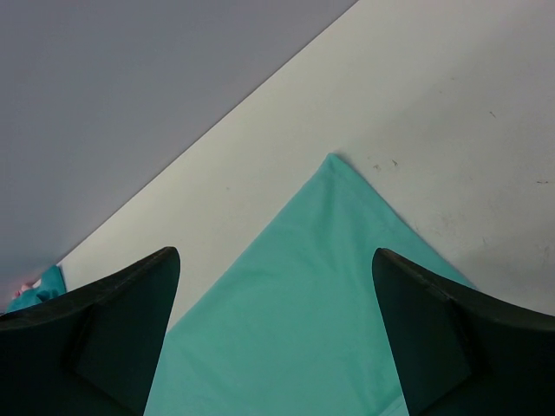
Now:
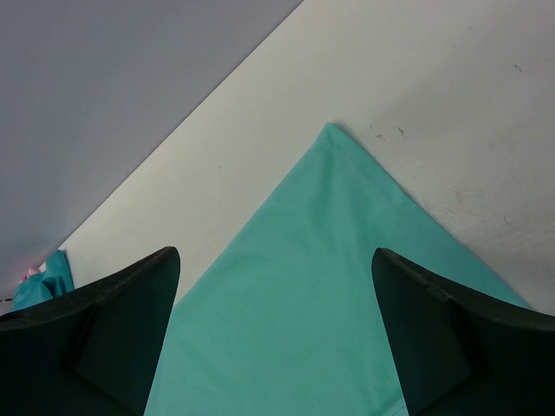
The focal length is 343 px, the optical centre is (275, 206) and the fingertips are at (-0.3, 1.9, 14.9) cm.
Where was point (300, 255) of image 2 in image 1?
[303, 271]
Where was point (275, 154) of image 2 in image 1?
[280, 179]
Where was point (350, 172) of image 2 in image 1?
[350, 198]
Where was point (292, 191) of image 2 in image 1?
[296, 213]
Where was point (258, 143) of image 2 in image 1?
[265, 169]
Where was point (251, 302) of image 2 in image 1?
[255, 315]
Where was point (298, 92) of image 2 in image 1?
[303, 124]
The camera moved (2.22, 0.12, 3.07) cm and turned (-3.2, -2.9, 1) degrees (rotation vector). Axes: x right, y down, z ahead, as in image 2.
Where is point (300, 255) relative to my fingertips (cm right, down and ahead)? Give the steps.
In image 1: (303, 271)
Lens distortion: small
Without the rotation = (303, 271) rotated by (3.2, 2.9, -1) degrees = (321, 251)
Shift in x = 321 - 300 = 21 px
Pixels from centre = 321 - 275 = 46 px
Depth = (focal length * move right - pixels from centre * move ahead) / shift = (343 * 2.22 - 46 * 3.07) / 21 = (761.46 - 141.22) / 21 = 620.24 / 21 = 29.5 cm
Right of the camera = (x - centre x) * depth / focal length = (300 - 275) * 29.5 / 343 = 2.2 cm
Down from the camera = (y - centre y) * depth / focal length = (255 - 206) * 29.5 / 343 = 4.2 cm
Offset = (right, down, depth) - fingertips = (2.2, 4.2, 29.5) - (-0.3, 1.9, 14.9) = (2.5, 2.3, 14.6) cm
Is that point where the fingertips would close? no
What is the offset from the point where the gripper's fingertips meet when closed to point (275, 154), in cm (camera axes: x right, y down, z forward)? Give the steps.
In image 1: (280, 179)
Lens distortion: small
Without the rotation = (280, 179) rotated by (3.2, 2.9, -1) degrees = (297, 159)
Shift in x = 297 - 275 = 22 px
Pixels from centre = 297 - 275 = 22 px
Depth = (focal length * move right - pixels from centre * move ahead) / shift = (343 * 2.22 - 22 * 3.07) / 22 = (761.46 - 67.54) / 22 = 693.92 / 22 = 31.5 cm
Right of the camera = (x - centre x) * depth / focal length = (275 - 275) * 31.5 / 343 = 0.0 cm
Down from the camera = (y - centre y) * depth / focal length = (154 - 206) * 31.5 / 343 = -4.8 cm
Offset = (right, down, depth) - fingertips = (0.0, -4.8, 31.5) - (-0.3, 1.9, 14.9) = (0.3, -6.7, 16.6) cm
Is that point where the fingertips would close? no
